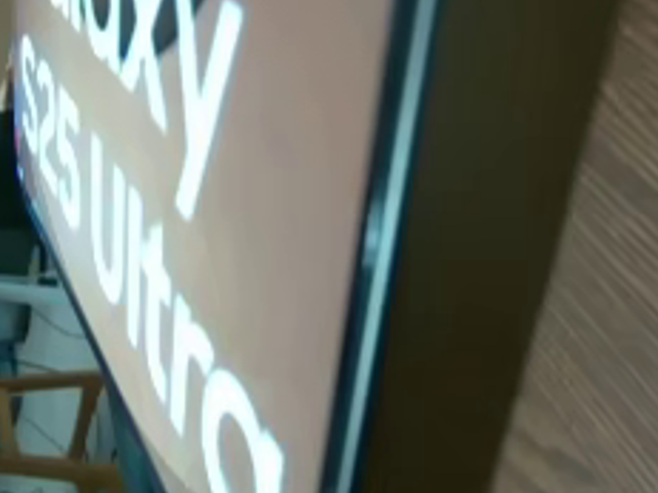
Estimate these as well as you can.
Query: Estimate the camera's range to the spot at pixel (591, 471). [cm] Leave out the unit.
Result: 34.5
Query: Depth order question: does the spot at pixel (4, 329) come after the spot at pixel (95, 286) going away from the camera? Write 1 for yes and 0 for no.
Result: 1
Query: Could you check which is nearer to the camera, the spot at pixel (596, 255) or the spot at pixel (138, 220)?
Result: spot at pixel (138, 220)
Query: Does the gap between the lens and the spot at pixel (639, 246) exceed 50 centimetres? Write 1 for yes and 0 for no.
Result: 0
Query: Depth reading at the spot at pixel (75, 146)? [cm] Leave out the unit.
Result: 7.6
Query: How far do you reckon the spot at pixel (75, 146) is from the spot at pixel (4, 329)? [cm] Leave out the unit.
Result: 361.7
